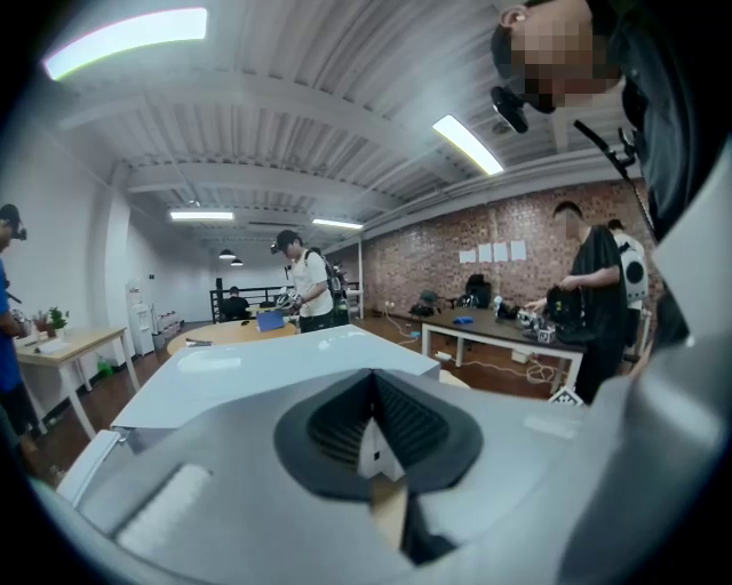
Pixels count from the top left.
- The spot at (364, 320) is how far from the camera, in feet?
- It's 13.0 ft away.
- Camera-to-spot at (270, 267) range, in feet?
- Somewhere near 14.6 ft.
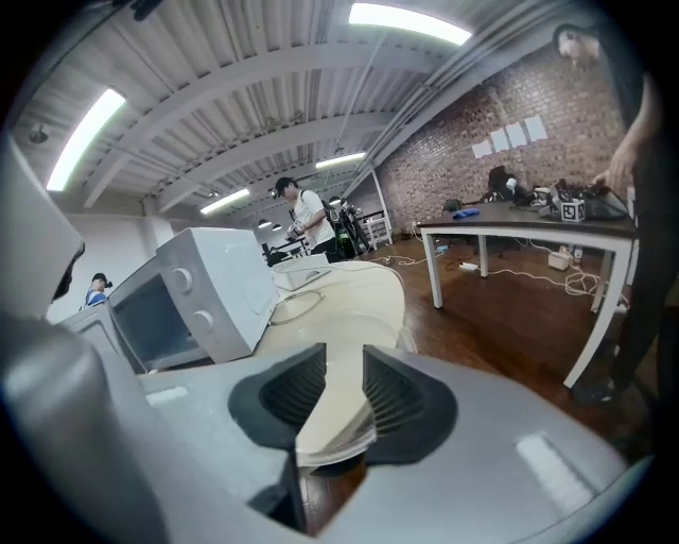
- The spot at (429, 214) is how far from the camera, in feet?
- It's 9.9 ft away.
- Camera-to-spot at (450, 137) range, in feet?
- Somewhere near 5.9 ft.
